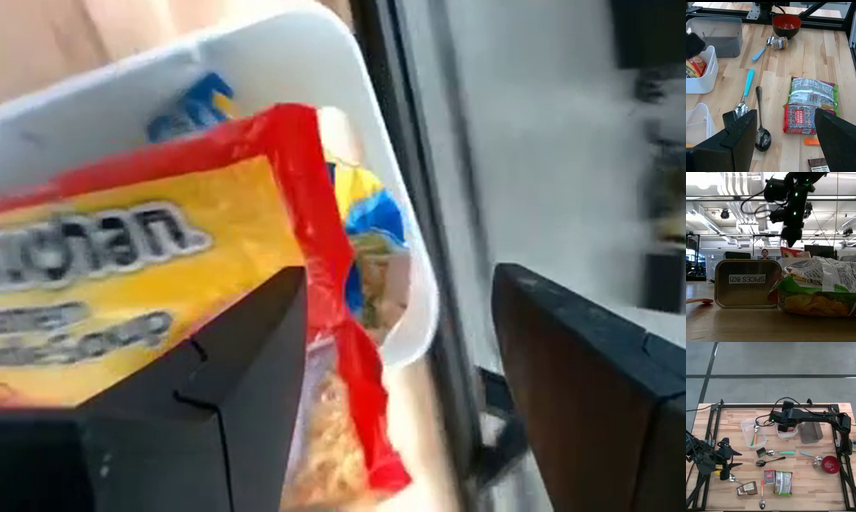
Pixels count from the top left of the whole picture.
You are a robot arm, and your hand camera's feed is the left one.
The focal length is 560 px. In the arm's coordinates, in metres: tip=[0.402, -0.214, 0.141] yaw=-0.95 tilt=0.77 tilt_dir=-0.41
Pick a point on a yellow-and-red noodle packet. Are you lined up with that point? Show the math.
Yellow-and-red noodle packet: pixel (70, 299)
Going straight down, the gripper lands at: (333, 282)
Offset right in the image: about -0.048 m
Offset up in the image: about -0.004 m
Image right, in the arm's axes = (cos(yaw), sin(yaw)) = (cos(-0.95), sin(-0.95)) = (0.582, -0.813)
Image up, in the arm's axes = (-sin(yaw), cos(yaw)) = (0.813, 0.582)
Move = offset right * image right + offset up * image up = -0.048 * (0.582, -0.813) + (-0.004) * (0.813, 0.582) = (-0.031, 0.037) m
Goal = tip + move = (0.402, -0.214) + (-0.031, 0.037) = (0.371, -0.177) m
Length of the move = sqrt((-0.031)^2 + 0.037^2) = 0.048 m
Lined up (within 0.02 m)? 0.048 >= 0.02, so no
